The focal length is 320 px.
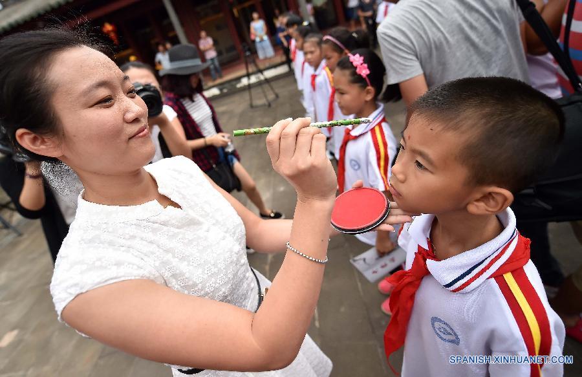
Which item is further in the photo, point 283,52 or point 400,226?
point 283,52

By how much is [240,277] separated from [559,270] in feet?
6.61

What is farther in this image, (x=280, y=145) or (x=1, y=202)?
(x=1, y=202)

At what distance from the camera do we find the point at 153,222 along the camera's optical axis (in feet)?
3.50

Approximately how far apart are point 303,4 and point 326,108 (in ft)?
28.5

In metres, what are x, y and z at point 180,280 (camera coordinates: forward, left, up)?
(1.05, 0.36, -0.30)

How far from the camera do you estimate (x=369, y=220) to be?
121 cm

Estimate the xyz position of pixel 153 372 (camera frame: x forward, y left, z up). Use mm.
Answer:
(2555, 1086, -1457)

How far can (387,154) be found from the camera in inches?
83.9

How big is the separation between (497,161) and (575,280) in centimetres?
125

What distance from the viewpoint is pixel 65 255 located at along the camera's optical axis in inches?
37.2

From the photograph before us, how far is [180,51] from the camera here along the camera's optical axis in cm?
297

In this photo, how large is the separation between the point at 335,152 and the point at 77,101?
2.80 metres

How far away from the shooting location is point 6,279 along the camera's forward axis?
4.45 meters

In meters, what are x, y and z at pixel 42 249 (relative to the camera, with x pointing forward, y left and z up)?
(4.96, 3.82, -0.93)

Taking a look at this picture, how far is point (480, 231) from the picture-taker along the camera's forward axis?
3.61 ft

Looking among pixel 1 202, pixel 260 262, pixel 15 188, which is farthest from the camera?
pixel 1 202

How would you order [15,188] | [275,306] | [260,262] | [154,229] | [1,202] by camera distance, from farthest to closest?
[1,202] → [260,262] → [15,188] → [154,229] → [275,306]

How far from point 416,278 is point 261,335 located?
682 mm

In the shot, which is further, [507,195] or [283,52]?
[283,52]

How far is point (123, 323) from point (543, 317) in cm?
118

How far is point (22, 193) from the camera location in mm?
2109

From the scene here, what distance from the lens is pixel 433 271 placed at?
1113 millimetres
